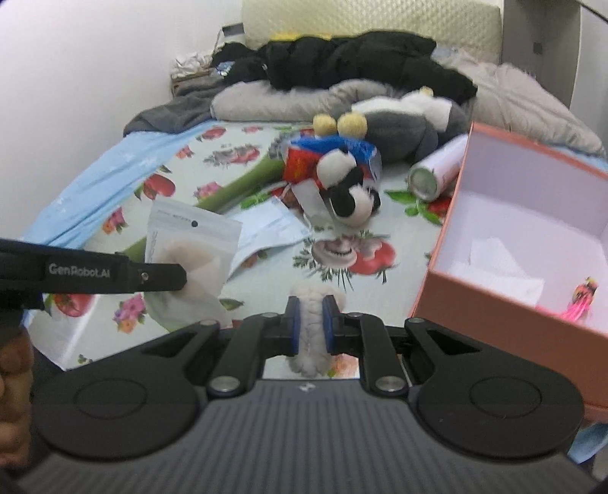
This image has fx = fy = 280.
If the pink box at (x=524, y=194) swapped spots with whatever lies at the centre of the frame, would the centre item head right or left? right
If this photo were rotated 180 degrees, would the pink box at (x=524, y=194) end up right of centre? no
